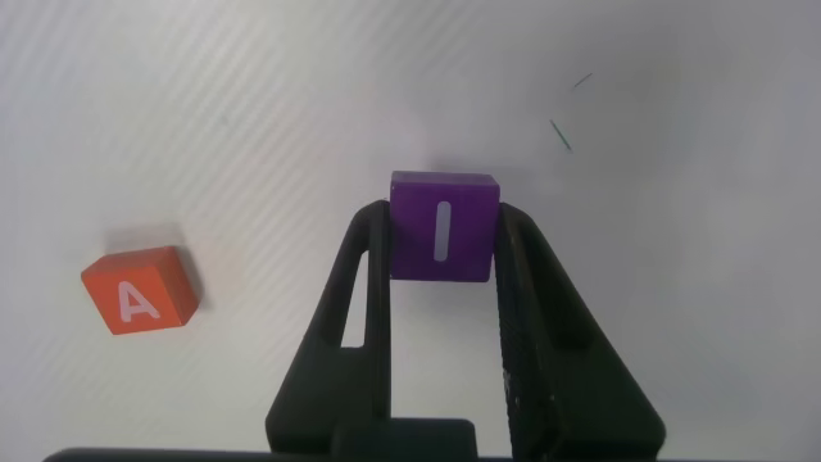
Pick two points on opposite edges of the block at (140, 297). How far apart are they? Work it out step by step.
Real size ≈ 3.0 cm
Opposite edges: (134, 252), (145, 329)
Size in pixels = √((145 − 134)² + (329 − 252)²) = 78 px
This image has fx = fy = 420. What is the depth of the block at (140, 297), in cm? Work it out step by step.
Depth = focal length × real size / size in pixels = 420 × 3.0 / 78 = 16.2 cm
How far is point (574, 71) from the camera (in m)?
0.136
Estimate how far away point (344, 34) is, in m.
0.130
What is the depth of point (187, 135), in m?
0.142
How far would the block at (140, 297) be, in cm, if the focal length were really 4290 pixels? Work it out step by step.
Depth = focal length × real size / size in pixels = 4290 × 3.0 / 78 = 165.0 cm
